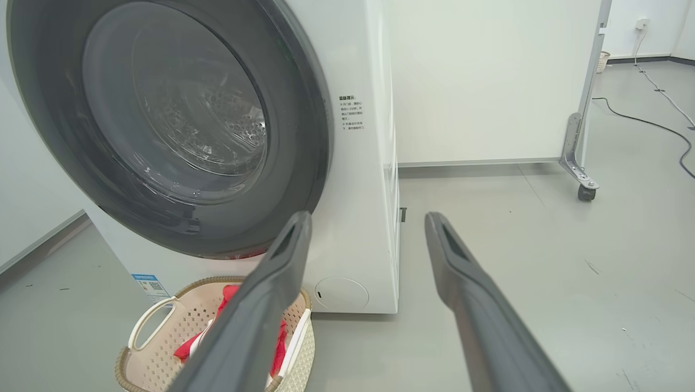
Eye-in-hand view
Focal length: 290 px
Can you tell how far the point at column 562, row 7 is from the camera in m? Answer in JSON. Answer: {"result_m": 0.662}
Please report the distance between the lens and the white panel located at column 487, row 70. In m, please. Answer in JSON. Answer: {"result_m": 0.779}
What's the depth of the point at column 564, row 275 in this frame in m? Answer in JSON. Answer: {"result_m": 0.606}
I need to know which is nearer the camera, the point at column 247, row 145 or the point at column 655, row 34. Answer in JSON. Answer: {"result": "point at column 247, row 145"}
